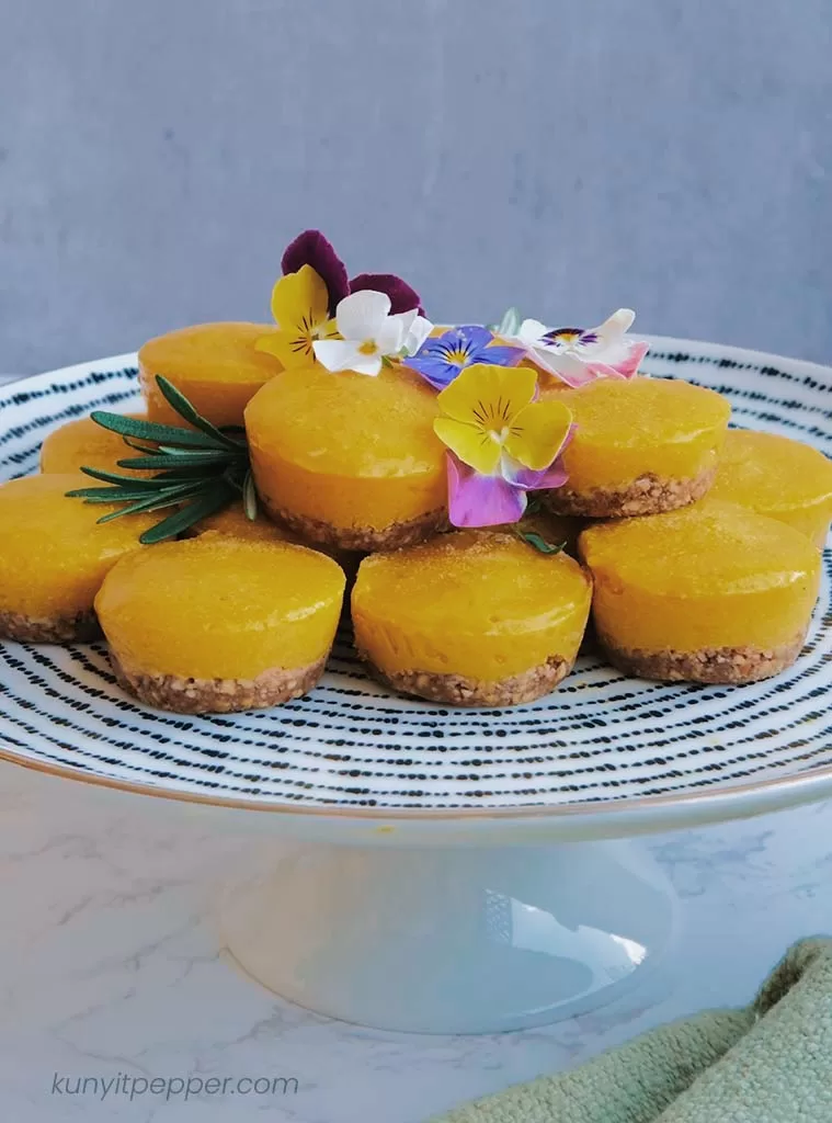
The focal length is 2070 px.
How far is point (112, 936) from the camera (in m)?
0.457
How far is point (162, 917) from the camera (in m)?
0.465
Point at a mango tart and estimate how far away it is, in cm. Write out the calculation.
Pixel: (221, 622)
Edges: (104, 634), (340, 609)
Span in pixels = √((340 - 104)² + (634 - 609)²) = 237 px
Actual span ≈ 4.8 cm
Depth = focal length × actual span / span in pixels = 2070 × 4.8 / 237 = 41.9 cm
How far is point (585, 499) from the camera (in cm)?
44.5
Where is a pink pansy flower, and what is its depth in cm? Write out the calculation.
Pixel: (584, 349)
Edges: (511, 340), (646, 352)
Span in pixels = √((646 - 511)² + (352 - 340)²) = 136 px
Actual span ≈ 3.1 cm
Depth = focal length × actual span / span in pixels = 2070 × 3.1 / 136 = 47.2 cm
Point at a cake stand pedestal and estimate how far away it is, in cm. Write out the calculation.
Pixel: (453, 932)
Edges: (224, 936), (672, 926)
Span in pixels = √((672 - 224)² + (936 - 926)²) = 448 px
Actual span ≈ 9.8 cm
Depth = focal length × actual span / span in pixels = 2070 × 9.8 / 448 = 45.3 cm
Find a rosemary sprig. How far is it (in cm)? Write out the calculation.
Pixel: (175, 469)
Edges: (83, 472), (249, 465)
Span in pixels = √((249 - 83)² + (472 - 465)²) = 166 px
Actual span ≈ 3.7 cm
Depth = focal length × actual span / span in pixels = 2070 × 3.7 / 166 = 46.1 cm
